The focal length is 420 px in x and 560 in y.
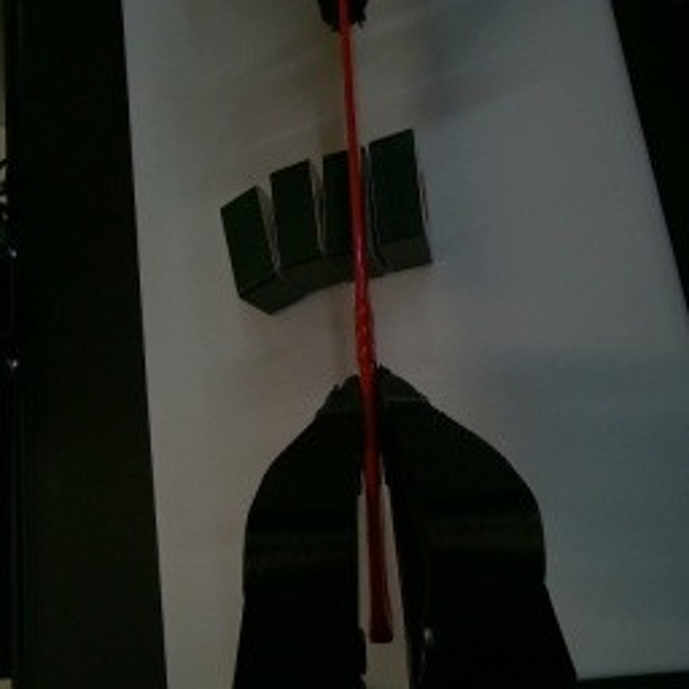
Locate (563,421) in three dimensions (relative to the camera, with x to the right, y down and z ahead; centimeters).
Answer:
(9.9, 2.6, 19.1)

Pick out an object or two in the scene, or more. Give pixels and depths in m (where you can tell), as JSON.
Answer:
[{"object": "roll", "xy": [329, 216], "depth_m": 0.190}, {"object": "knife", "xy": [351, 162]}]

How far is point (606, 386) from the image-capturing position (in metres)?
0.188

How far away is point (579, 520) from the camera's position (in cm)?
18.5

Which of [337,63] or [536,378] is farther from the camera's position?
[337,63]

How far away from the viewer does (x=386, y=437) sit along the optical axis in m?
0.106

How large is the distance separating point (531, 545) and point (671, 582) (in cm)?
15.3

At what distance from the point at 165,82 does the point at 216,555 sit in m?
0.228

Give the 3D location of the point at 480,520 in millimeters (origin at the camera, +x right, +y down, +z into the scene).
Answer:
(23, 23, 72)

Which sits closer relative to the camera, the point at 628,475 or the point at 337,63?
the point at 628,475

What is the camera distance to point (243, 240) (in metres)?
0.200

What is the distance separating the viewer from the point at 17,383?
28.2 centimetres

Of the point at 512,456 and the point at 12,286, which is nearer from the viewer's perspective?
the point at 512,456

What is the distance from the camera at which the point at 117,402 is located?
0.849 feet

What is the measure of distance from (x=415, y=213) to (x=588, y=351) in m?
0.093

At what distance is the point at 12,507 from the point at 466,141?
0.325 metres

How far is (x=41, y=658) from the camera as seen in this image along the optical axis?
25.2 centimetres

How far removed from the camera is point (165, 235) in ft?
0.863
